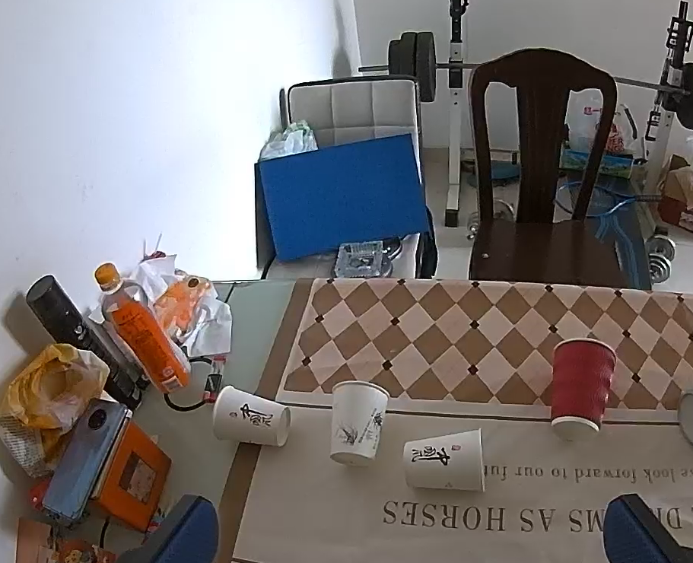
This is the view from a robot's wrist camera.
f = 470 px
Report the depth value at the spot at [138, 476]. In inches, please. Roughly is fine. 21 in.
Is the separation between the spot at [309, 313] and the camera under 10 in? No.
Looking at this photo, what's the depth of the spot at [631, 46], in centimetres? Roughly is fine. 184 cm.
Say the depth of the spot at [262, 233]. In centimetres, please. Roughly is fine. 136 cm.
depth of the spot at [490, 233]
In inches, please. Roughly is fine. 55 in.
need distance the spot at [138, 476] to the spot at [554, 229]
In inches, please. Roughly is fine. 52 in.
